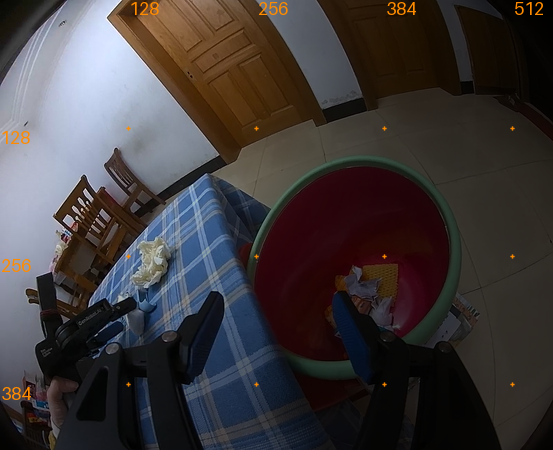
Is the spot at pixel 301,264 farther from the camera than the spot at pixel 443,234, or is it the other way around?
spot at pixel 301,264
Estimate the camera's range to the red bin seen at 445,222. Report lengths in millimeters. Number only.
145
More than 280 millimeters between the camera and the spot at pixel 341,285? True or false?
true
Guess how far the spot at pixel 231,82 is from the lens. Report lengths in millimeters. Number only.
1417
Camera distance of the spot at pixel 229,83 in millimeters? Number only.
1436
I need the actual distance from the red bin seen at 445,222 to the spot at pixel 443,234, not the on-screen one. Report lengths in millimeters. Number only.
18
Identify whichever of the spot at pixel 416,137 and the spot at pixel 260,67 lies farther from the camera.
spot at pixel 260,67
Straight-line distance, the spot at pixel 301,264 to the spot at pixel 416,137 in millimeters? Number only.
1181
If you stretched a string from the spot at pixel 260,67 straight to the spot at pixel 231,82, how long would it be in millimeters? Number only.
285
